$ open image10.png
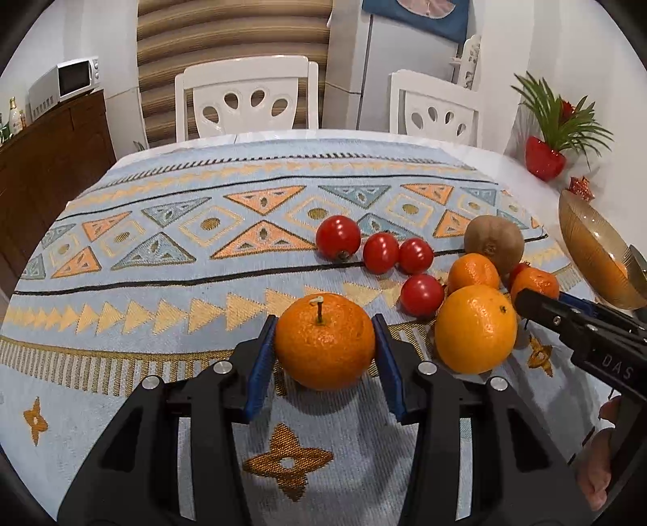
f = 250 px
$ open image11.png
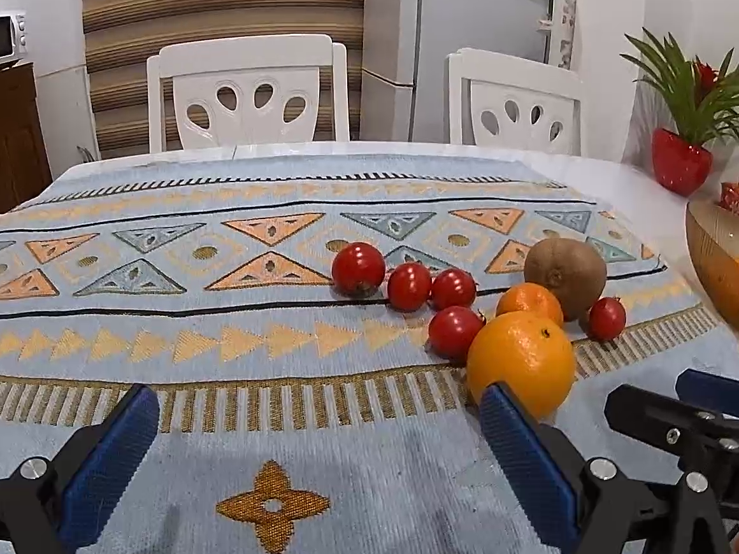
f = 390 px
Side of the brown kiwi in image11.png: right.
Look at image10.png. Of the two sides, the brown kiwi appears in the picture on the right.
